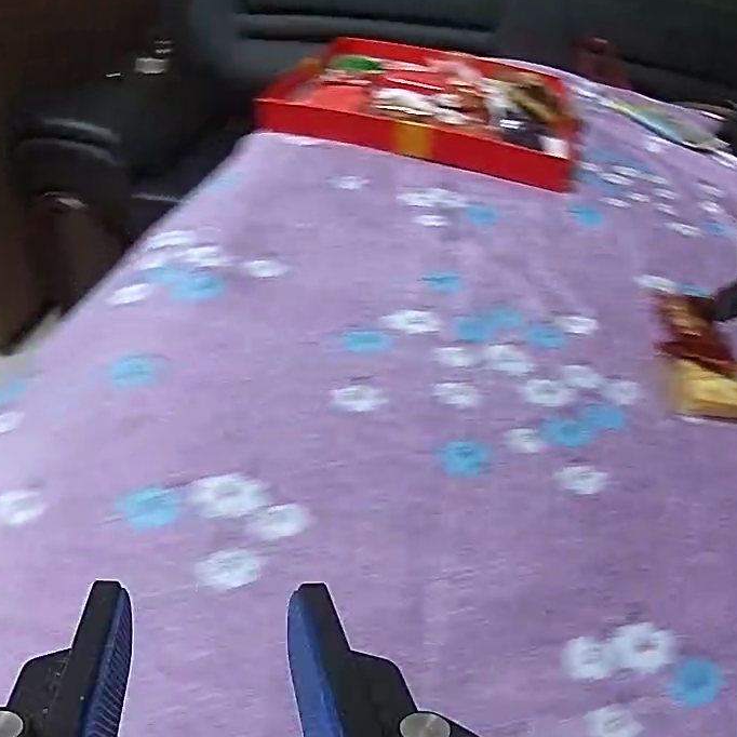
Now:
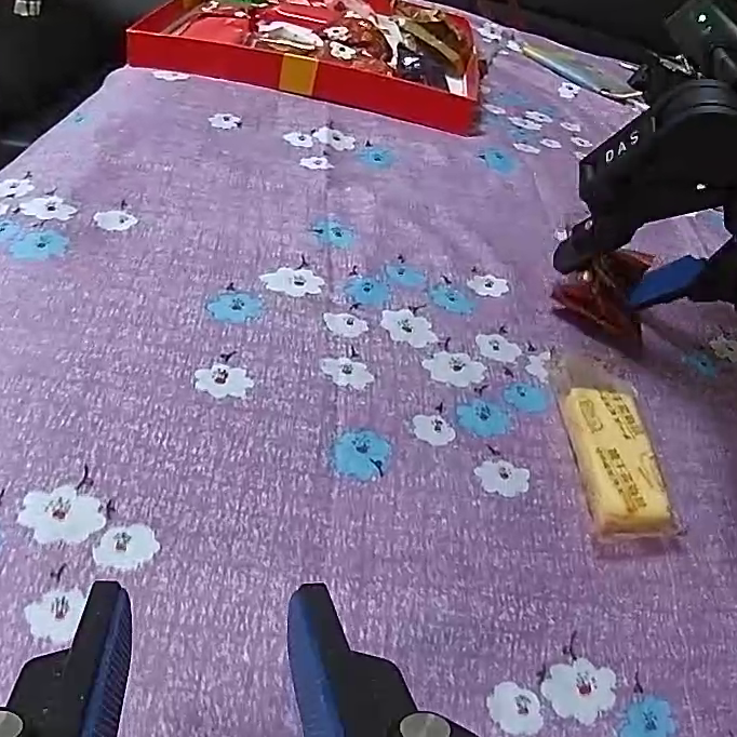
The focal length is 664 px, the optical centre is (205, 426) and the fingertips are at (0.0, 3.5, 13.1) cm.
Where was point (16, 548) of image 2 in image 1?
[191, 519]
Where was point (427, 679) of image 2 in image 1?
[513, 631]
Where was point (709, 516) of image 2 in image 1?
out of view
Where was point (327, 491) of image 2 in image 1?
[439, 484]
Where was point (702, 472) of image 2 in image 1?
out of view
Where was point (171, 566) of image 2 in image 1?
[314, 536]
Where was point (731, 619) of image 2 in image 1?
out of view
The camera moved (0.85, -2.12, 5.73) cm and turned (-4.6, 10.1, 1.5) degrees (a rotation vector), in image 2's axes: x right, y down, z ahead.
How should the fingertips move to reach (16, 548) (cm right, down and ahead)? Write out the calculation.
Same point in image 1: (191, 519)
Lens distortion: small
With the camera's turn undone = (191, 519) rotated by (4.6, -10.1, -1.5) degrees = (75, 468)
Disparity in y = 468 − 548 = -80 px
Pixels from centre = 468 − 426 = 42 px
Depth = (focal length × move down − pixels from centre × move ahead) / disparity = (664 × (-2.12) − 42 × 5.73) / (-80) = (-1407.68 − 240.66) / (-80) = -1648.34 / (-80) = 20.6 cm
Right of the camera ≈ -6.1 cm
Down from the camera ≈ 3.9 cm
From the fingertips = (right, down, depth) − fingertips = (-6.1, 3.9, 20.6) − (0.0, 3.5, 13.1) = (-6.1, 0.4, 7.5) cm
Between the fingers? no
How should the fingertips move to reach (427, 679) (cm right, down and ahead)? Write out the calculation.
Same point in image 1: (513, 631)
Lens distortion: large, but it has little effect on this depth
With the camera's turn undone = (513, 631) rotated by (4.6, -10.1, -1.5) degrees = (380, 557)
Disparity in y = 557 − 679 = -122 px
Pixels from centre = 557 − 426 = 131 px
Depth = (focal length × move down − pixels from centre × move ahead) / disparity = (664 × (-2.12) − 131 × 5.73) / (-122) = (-1407.68 − 750.63) / (-122) = -2158.31 / (-122) = 17.7 cm
Right of the camera ≈ 6.5 cm
Down from the camera ≈ 7.4 cm
From the fingertips = (right, down, depth) − fingertips = (6.5, 7.4, 17.7) − (0.0, 3.5, 13.1) = (6.5, 3.9, 4.6) cm
Between the fingers? no
